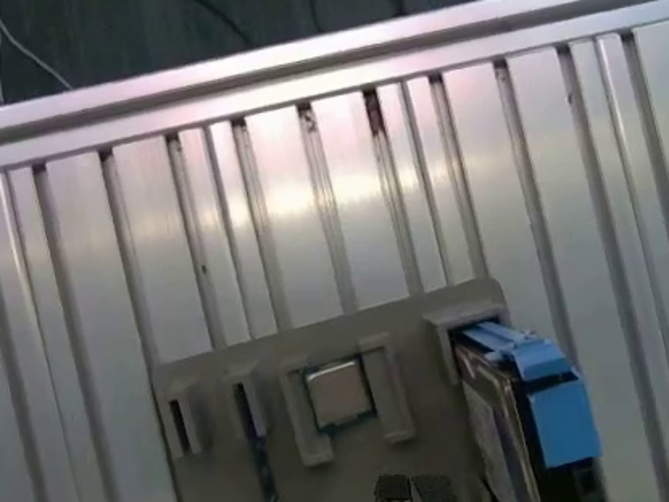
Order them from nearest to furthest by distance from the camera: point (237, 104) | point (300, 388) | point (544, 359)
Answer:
point (544, 359), point (300, 388), point (237, 104)

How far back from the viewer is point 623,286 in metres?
0.375

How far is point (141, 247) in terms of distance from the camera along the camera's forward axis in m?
0.381

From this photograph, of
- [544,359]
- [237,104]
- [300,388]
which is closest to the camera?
[544,359]

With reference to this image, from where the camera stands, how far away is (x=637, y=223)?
37.5 cm

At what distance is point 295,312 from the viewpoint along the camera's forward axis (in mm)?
376

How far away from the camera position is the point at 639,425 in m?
0.369

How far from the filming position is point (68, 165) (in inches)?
15.07

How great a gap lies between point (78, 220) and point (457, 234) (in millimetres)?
222

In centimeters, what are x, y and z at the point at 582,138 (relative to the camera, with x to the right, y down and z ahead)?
(15.1, -6.9, 38.1)

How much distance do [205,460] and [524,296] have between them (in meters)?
0.208

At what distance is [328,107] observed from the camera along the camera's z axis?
38.0 centimetres

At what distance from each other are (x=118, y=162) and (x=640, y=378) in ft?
1.104

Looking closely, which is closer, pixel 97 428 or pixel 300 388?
pixel 300 388

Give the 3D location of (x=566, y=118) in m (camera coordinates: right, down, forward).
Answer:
(0.139, -0.079, 0.377)

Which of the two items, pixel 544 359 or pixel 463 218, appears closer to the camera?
pixel 544 359

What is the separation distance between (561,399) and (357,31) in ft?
0.830

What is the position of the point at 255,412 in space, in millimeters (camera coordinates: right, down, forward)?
(-42, 86, 344)

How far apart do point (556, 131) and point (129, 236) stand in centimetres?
26.1

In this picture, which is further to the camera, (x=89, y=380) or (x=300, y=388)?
(x=89, y=380)

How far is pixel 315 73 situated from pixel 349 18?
909mm

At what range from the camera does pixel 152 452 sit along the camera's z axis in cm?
37.6

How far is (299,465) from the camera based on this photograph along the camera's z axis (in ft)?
1.200
